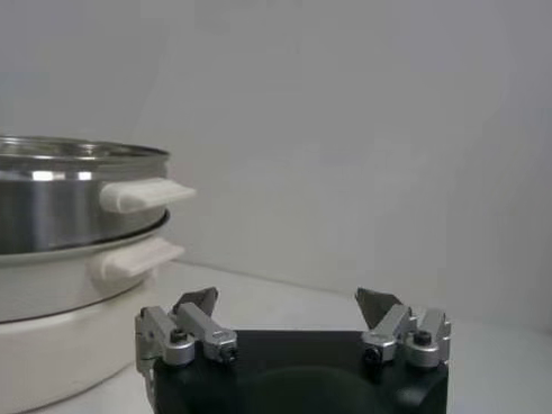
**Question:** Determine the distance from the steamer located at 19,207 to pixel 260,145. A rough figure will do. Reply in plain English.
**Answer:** Pixel 260,145 lies at a distance from the steamer located at 19,207 of about 409 mm.

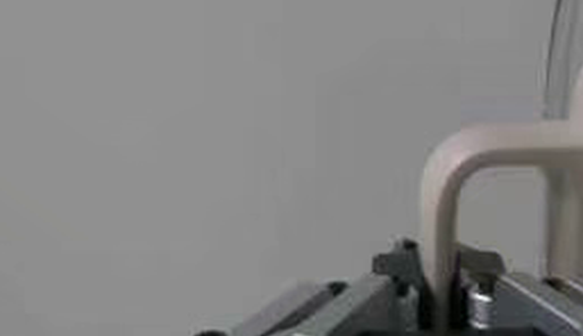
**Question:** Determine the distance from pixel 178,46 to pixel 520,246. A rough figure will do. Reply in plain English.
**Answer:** Pixel 520,246 lies at a distance from pixel 178,46 of about 289 mm.

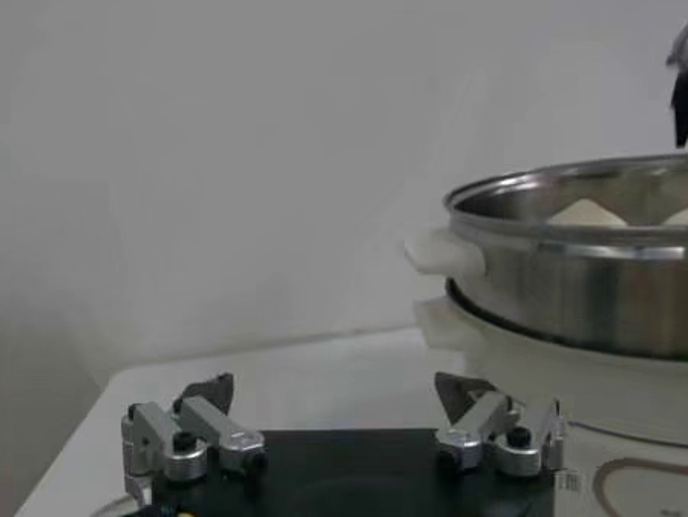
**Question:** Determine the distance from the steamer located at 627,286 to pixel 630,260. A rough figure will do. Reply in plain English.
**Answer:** Pixel 630,260 lies at a distance from the steamer located at 627,286 of about 15 mm.

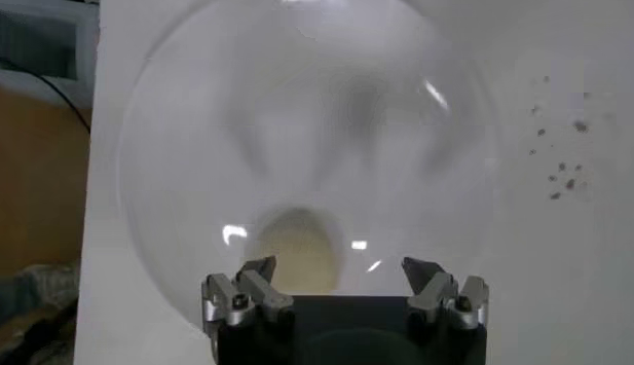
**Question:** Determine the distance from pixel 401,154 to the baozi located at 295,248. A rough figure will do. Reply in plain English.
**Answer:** The baozi located at 295,248 lies at a distance from pixel 401,154 of about 128 mm.

